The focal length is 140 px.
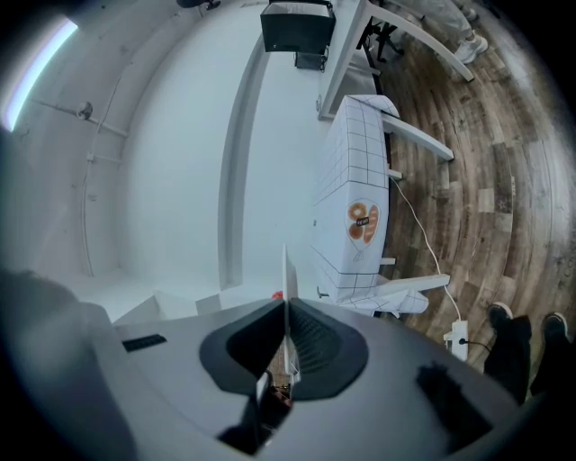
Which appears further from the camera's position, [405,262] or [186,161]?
[186,161]

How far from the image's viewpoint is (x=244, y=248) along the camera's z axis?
1023 mm

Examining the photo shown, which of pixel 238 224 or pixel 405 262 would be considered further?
pixel 238 224

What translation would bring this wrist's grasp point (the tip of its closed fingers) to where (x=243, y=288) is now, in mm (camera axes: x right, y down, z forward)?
(-354, 428, 909)

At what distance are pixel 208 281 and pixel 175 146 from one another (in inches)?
43.30

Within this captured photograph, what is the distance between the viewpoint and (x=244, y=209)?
3.236 ft

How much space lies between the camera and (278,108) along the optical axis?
2.889 feet

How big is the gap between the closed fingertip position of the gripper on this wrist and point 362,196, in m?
0.27

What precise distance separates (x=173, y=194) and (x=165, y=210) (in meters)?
0.15

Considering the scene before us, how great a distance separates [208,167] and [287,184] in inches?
22.81

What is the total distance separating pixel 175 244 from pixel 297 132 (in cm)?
128.7

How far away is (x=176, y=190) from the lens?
83.6cm

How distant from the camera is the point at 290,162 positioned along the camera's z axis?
94.4 centimetres

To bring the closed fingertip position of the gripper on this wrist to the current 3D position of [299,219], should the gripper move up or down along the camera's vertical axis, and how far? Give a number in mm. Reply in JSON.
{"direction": "up", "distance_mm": 125}

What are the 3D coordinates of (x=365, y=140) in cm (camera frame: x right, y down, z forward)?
(18.8, -21.6, 26.8)

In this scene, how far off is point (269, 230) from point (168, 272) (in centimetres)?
95.6

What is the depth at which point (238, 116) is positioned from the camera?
88.4 centimetres

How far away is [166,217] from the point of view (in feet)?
2.81

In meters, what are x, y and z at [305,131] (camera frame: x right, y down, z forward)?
(0.133, -0.755, 0.910)

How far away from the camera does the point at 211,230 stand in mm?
876

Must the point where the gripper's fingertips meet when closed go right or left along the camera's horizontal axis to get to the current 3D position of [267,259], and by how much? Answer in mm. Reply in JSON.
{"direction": "left", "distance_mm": 153}

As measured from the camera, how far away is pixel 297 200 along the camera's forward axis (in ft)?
3.21

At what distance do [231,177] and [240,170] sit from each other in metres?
0.09

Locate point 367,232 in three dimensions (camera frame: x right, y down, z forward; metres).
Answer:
(0.174, 0.008, 0.273)
